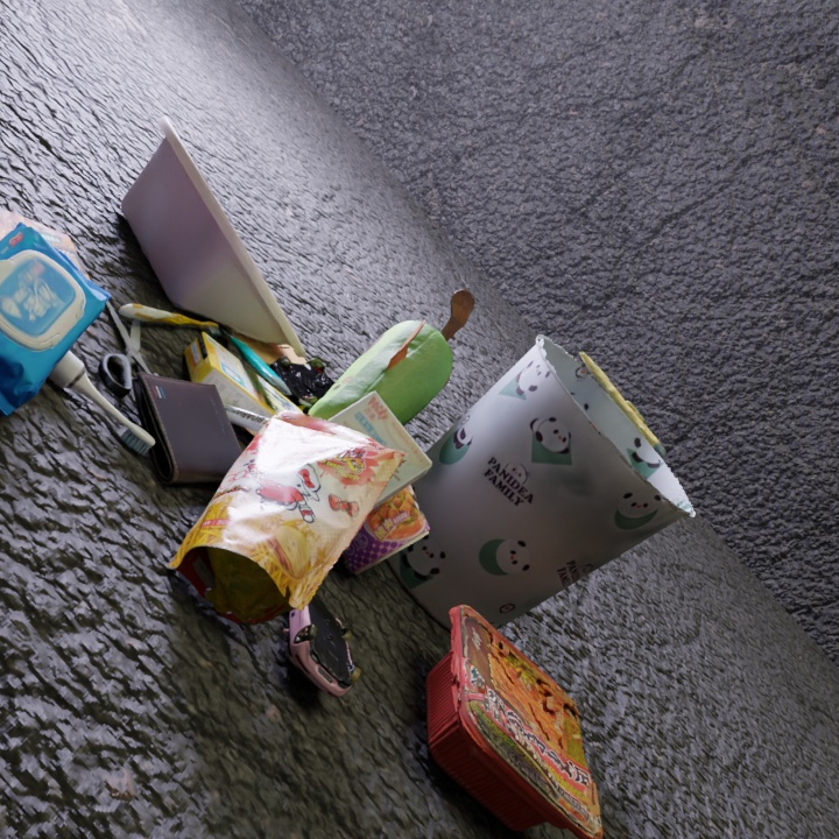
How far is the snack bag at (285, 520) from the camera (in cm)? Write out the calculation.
Opposite edges: (342, 425), (218, 614)
Real size ≈ 17.4 cm
Apparent size = √((342 - 218)² + (614 - 425)²) = 226 px
Focal length ≈ 1070 px
Distance from the camera = focal length · real size / apparent size = 1070 · 17.4 / 226 = 82.4 cm
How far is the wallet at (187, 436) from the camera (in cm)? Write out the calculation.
Opposite edges: (187, 381), (187, 486)
Real size ≈ 8.8 cm
Apparent size = 486 - 381 = 105 px
Distance from the camera = focal length · real size / apparent size = 1070 · 8.8 / 105 = 89.7 cm
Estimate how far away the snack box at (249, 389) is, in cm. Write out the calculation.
Opposite edges: (203, 333), (299, 413)
Real size ≈ 12.0 cm
Apparent size = √((299 - 203)² + (413 - 333)²) = 125 px
Distance from the camera = focal length · real size / apparent size = 1070 · 12.0 / 125 = 102.7 cm
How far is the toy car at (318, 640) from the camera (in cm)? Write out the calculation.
Opposite edges: (290, 611), (354, 683)
Real size ≈ 7.4 cm
Apparent size = √((354 - 290)² + (683 - 611)²) = 96 px
Distance from the camera = focal length · real size / apparent size = 1070 · 7.4 / 96 = 82.5 cm
